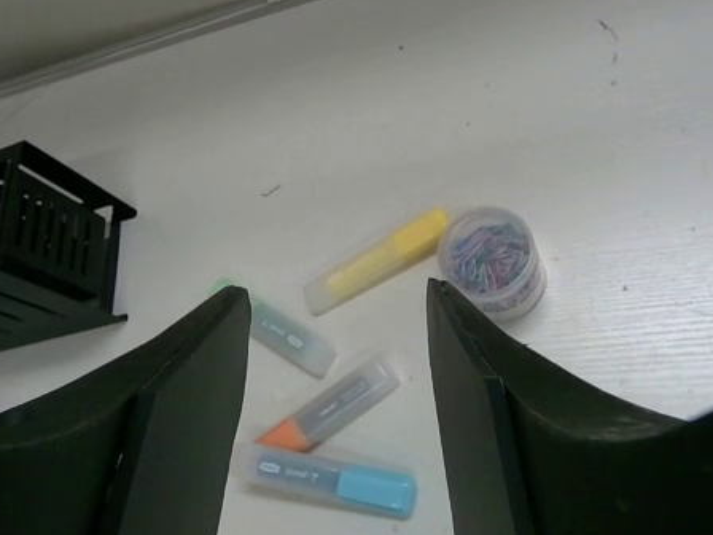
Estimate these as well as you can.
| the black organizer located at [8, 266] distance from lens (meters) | 0.425 |
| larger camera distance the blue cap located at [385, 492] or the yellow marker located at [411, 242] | yellow marker |
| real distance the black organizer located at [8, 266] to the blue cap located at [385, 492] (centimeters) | 29.1 |
